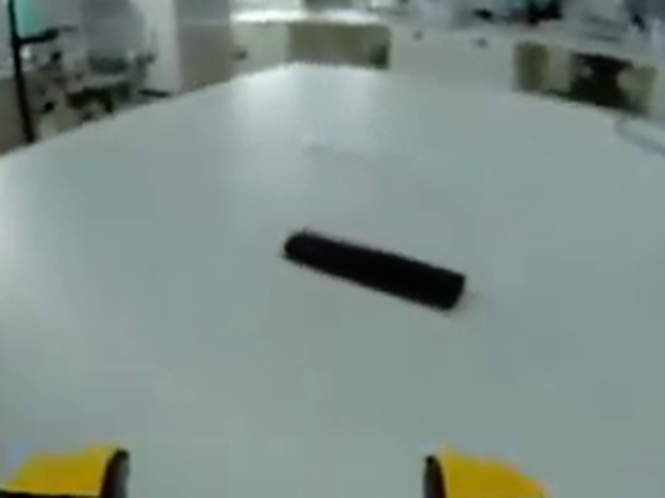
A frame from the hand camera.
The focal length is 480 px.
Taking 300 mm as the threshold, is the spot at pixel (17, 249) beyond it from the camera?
yes
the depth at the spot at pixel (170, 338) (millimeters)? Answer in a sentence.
The distance between the lens and the spot at pixel (170, 338) is 321 mm.
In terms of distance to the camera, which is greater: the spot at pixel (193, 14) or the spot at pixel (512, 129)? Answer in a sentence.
Comparing how far the spot at pixel (193, 14) and the spot at pixel (512, 129) are from the camera, the farther is the spot at pixel (193, 14).
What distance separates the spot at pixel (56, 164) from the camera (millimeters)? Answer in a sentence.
The camera is separated from the spot at pixel (56, 164) by 619 mm.
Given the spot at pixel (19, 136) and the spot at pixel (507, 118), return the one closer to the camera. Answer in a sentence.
From the camera's viewpoint, the closer of the spot at pixel (19, 136) and the spot at pixel (507, 118) is the spot at pixel (507, 118).
